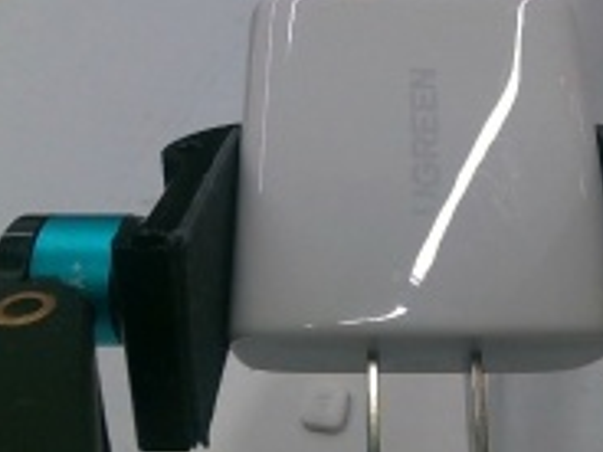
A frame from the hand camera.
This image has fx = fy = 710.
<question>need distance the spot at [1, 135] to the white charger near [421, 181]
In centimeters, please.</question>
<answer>33.4 centimeters or so.</answer>
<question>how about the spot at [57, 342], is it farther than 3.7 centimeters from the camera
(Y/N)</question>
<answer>Y</answer>
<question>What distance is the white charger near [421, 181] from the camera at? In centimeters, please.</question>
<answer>8.0 centimeters from the camera.</answer>
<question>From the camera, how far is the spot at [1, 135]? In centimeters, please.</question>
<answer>Estimated at 36.8 centimeters.</answer>
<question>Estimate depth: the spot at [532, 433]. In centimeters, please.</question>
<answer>It's roughly 21.3 centimeters from the lens.</answer>
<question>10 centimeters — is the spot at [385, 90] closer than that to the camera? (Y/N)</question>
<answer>Y</answer>
